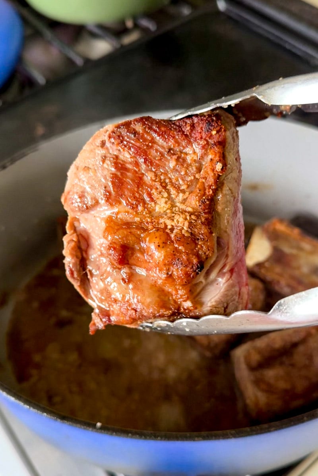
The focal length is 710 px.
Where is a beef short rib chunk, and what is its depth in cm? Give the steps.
Location: (157, 221)
Opposite edges: (138, 323), (172, 121)
Size in the image = √((172 - 138)² + (323 - 121)²) = 205 px
Actual size ≈ 7.5 cm
Distance = focal length · actual size / size in the image = 710 · 7.5 / 205 = 26.0 cm
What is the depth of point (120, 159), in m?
0.264
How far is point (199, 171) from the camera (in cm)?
25.8
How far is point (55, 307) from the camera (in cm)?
34.5
